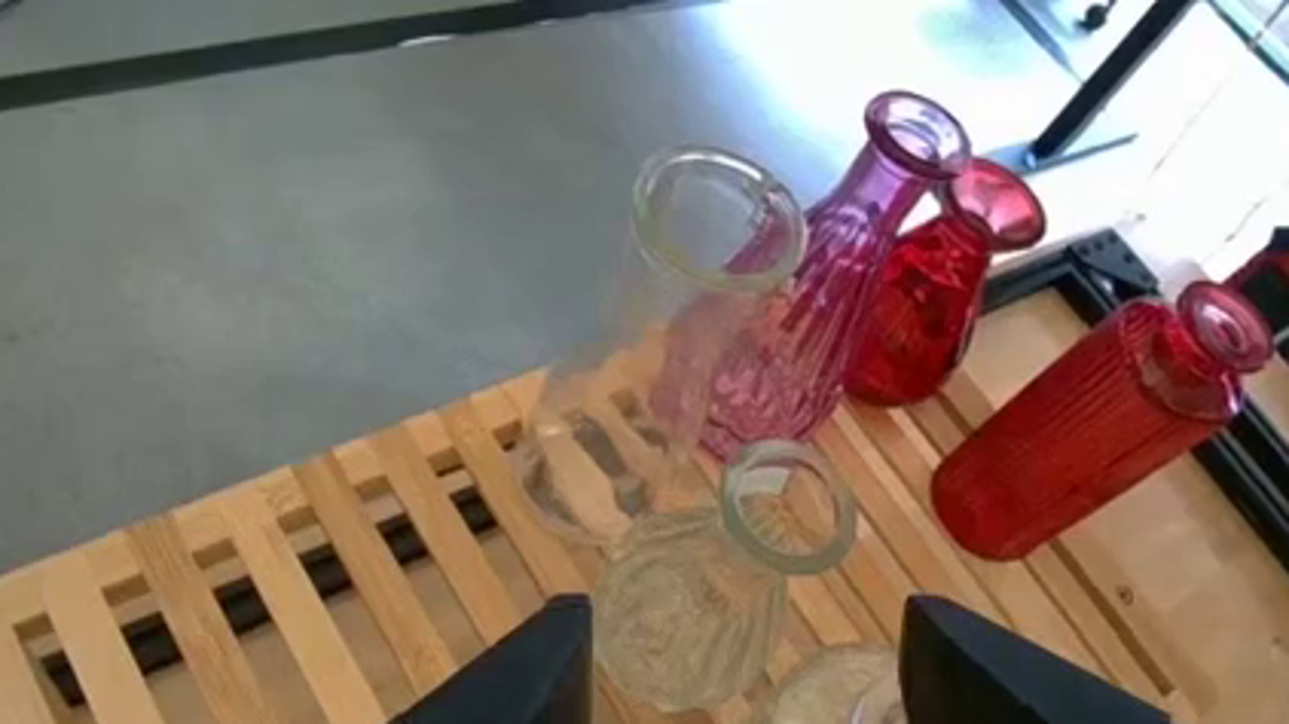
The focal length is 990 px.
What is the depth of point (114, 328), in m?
1.466
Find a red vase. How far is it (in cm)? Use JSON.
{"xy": [1137, 395], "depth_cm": 33.9}
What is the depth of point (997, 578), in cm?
41.0
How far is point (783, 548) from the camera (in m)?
0.252
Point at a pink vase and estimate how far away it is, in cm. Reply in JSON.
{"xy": [789, 355], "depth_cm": 35.4}
